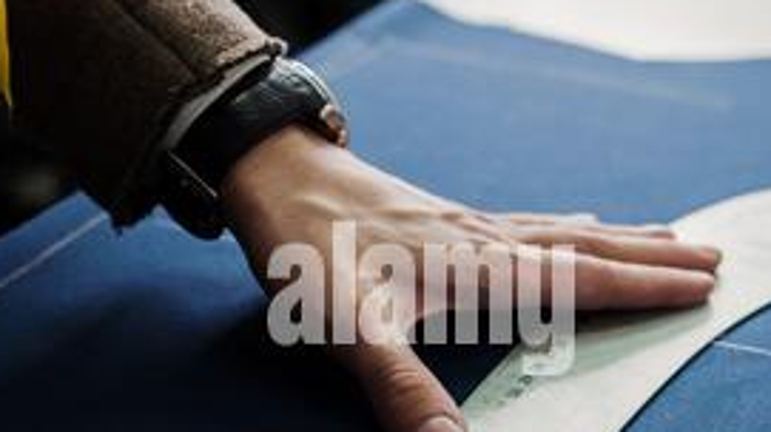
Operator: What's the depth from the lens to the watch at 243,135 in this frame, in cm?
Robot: About 66.5 centimeters
